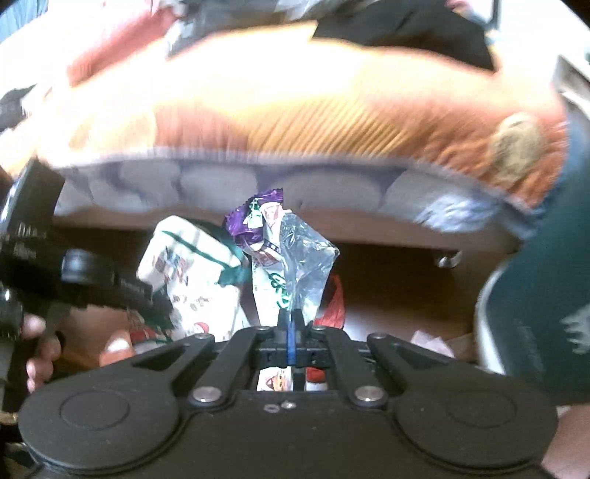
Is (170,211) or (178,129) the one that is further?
(170,211)

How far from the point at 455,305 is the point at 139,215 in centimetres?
59.2

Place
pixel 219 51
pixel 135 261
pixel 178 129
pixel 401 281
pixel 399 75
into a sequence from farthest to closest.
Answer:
pixel 135 261
pixel 401 281
pixel 219 51
pixel 178 129
pixel 399 75

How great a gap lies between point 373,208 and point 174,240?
0.733 feet

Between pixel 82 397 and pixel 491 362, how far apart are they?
0.383 metres

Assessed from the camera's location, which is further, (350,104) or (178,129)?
(178,129)

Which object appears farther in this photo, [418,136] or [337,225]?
[337,225]

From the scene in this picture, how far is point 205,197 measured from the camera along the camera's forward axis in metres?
0.324

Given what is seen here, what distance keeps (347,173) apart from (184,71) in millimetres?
239

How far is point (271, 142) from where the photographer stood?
0.235 metres

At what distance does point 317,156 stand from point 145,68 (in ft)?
1.134

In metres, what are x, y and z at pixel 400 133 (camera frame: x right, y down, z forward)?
(0.094, -0.101, 0.207)

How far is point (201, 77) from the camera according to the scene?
0.250m

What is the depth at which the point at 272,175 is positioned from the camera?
0.270m

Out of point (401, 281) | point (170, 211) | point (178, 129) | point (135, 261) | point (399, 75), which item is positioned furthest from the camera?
point (135, 261)

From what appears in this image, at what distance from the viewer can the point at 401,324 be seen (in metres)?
0.463

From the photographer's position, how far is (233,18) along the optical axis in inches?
12.60

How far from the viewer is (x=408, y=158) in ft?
0.731

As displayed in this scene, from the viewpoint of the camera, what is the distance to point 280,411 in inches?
2.07

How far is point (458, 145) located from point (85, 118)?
1.583 feet

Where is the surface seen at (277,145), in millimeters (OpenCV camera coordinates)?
(-12, -96, 236)

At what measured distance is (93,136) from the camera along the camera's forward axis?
0.272 meters

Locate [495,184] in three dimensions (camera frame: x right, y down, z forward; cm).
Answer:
(20.2, -6.6, 20.9)
